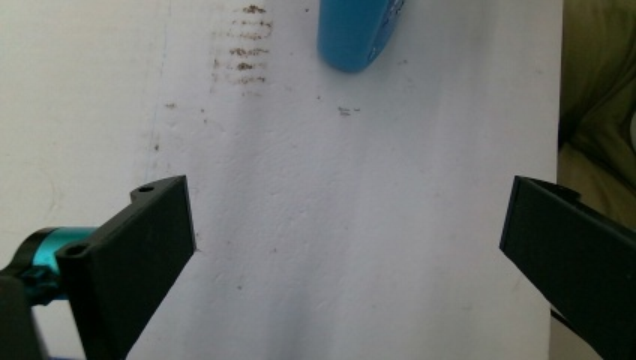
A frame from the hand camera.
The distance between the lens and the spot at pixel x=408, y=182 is 24 cm.
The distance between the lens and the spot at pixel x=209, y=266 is 23 cm.
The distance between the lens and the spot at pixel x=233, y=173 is 23 cm.
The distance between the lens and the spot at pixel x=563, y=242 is 8 cm.
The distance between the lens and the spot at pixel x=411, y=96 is 24 cm.
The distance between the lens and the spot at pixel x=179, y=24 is 24 cm.
